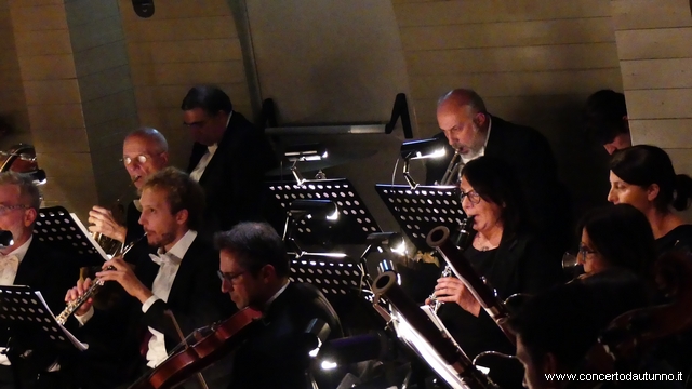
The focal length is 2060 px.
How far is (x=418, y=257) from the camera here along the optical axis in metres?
9.73

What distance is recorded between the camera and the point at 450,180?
9.93 m

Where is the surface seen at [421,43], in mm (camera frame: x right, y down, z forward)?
(421, -846, 11578)

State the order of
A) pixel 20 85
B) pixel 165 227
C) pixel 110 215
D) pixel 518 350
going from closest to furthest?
pixel 518 350
pixel 165 227
pixel 110 215
pixel 20 85

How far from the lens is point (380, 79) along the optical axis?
41.5 feet

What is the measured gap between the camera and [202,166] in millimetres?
11633

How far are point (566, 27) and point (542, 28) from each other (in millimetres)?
149

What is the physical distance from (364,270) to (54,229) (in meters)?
2.04

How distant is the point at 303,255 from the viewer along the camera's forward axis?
855 cm

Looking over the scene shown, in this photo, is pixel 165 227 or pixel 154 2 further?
pixel 154 2

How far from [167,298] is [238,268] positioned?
1.17m

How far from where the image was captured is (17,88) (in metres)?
15.0

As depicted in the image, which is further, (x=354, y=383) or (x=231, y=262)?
(x=354, y=383)

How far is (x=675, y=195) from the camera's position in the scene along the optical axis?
24.2 ft

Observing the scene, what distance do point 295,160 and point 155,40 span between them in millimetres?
3511

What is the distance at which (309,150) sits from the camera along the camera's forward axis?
1026 centimetres

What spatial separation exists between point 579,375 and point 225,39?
9.14 m

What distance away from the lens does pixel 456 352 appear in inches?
219

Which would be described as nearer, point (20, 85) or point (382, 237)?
point (382, 237)

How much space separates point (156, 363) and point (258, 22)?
5.35 meters

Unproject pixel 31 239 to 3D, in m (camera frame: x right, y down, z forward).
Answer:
(-1.50, 0.21, 9.83)

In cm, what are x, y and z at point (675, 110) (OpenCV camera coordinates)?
(140, -36, 875)

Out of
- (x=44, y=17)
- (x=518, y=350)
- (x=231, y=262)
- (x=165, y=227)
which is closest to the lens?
(x=518, y=350)
